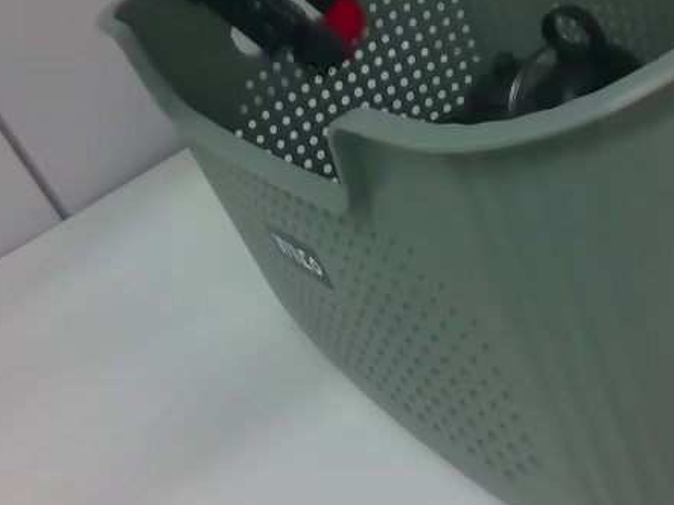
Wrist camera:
From where this photo was taken, how far away is the storage bin seen at (490, 292)?
Around 9.5 inches.
From where this photo was taken, how far away is the point at (55, 193)?
Around 31.1 inches.
From where this photo was taken, how far away is the small red block seen at (341, 17)?
Around 17.3 inches.
From where this photo was taken, how far away is the point at (181, 414)?
Around 19.9 inches.
From where this photo was taken, how far away is the point at (626, 87)?
Around 7.5 inches.
From where this photo was taken, how far away is the point at (172, 23)?
Around 19.0 inches.
Can you tell how far the point at (504, 95) is from the camera?
Around 20.5 inches.
How much distance separates the camera from the point at (543, 169)?
Around 7.9 inches.
